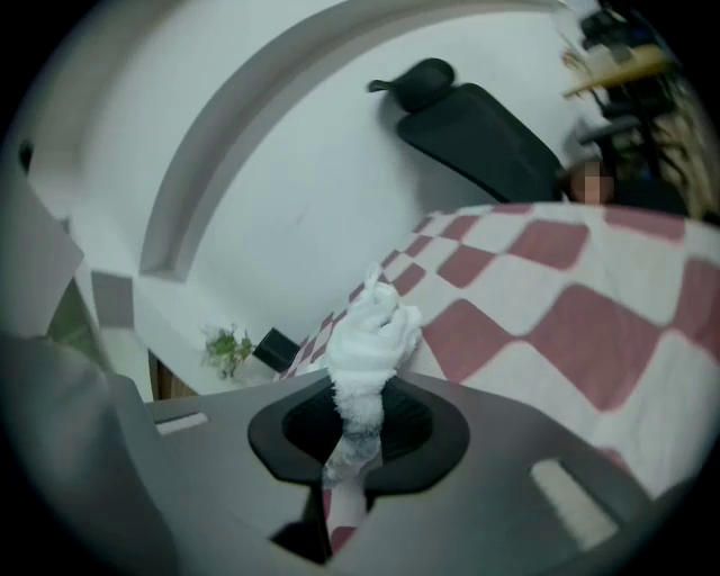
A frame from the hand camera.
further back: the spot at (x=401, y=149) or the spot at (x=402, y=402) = the spot at (x=401, y=149)
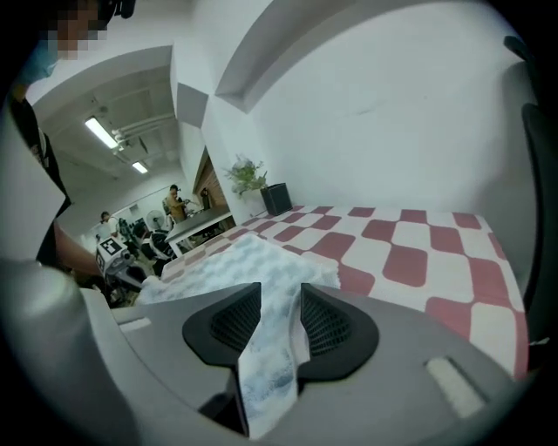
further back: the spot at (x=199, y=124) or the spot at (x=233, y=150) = the spot at (x=199, y=124)
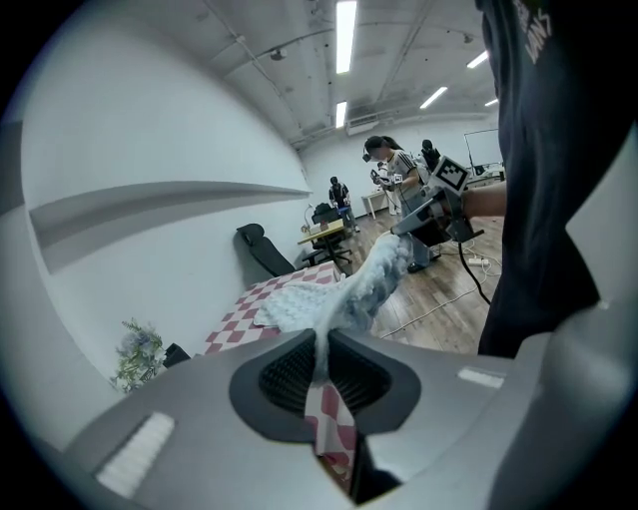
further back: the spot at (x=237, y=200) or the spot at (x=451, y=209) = the spot at (x=237, y=200)
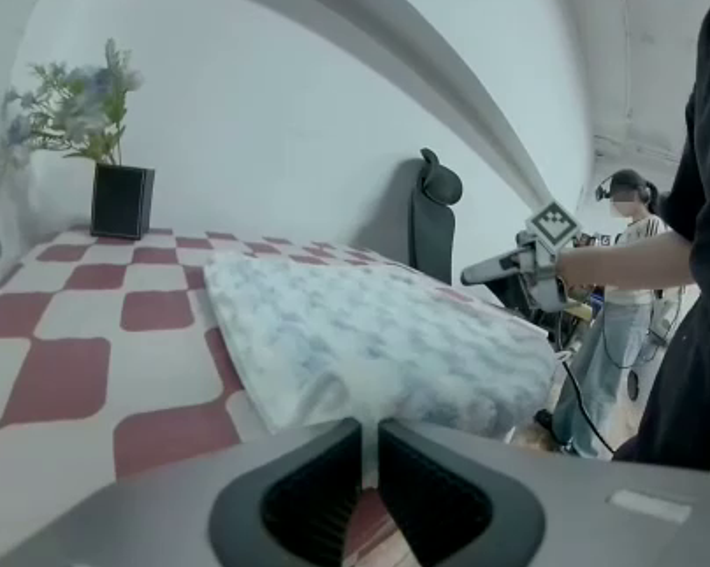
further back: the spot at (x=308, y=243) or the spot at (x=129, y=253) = the spot at (x=308, y=243)
